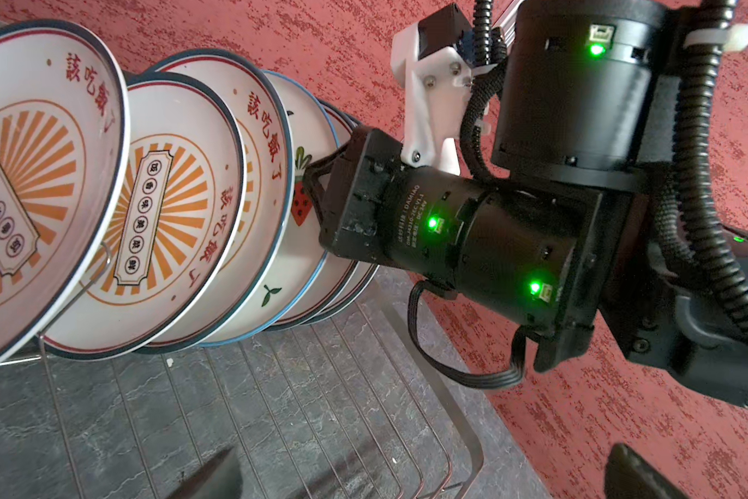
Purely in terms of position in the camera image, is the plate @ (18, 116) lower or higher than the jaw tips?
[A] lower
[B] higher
B
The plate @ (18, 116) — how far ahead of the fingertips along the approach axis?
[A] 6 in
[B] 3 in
A
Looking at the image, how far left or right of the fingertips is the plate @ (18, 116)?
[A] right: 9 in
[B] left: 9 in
B
